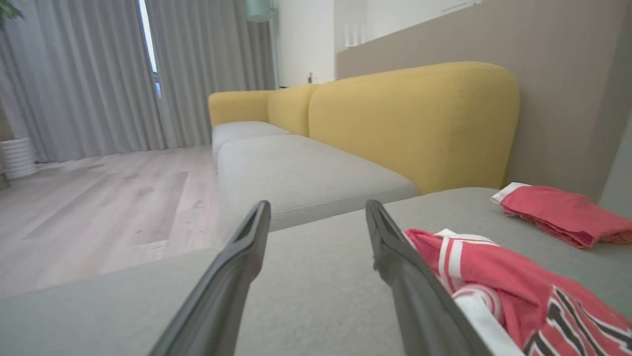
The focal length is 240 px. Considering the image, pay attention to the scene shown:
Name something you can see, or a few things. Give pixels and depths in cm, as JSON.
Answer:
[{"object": "yellow sofa backrest", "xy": [414, 123], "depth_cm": 76.9}]

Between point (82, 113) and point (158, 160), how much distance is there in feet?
3.999

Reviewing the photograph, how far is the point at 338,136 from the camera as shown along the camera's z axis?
4.147 ft

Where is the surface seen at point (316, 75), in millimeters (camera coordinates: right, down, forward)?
(6, -991, 2119)

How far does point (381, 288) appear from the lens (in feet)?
0.874

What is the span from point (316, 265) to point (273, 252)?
73 millimetres

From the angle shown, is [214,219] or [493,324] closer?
[493,324]

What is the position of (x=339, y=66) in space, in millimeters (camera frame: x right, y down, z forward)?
(174, -895, 1755)

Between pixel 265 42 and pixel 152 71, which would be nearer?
pixel 152 71

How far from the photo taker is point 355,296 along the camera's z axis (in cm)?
25.7

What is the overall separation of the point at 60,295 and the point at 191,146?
3.369 meters

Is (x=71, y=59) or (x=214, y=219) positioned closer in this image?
(x=214, y=219)

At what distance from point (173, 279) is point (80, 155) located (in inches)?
145.49

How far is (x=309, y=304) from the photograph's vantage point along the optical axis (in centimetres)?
25.0

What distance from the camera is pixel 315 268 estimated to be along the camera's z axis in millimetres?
305

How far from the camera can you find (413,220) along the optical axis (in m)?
0.415

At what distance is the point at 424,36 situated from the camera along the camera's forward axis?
104.6 cm

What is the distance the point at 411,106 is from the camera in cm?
77.4
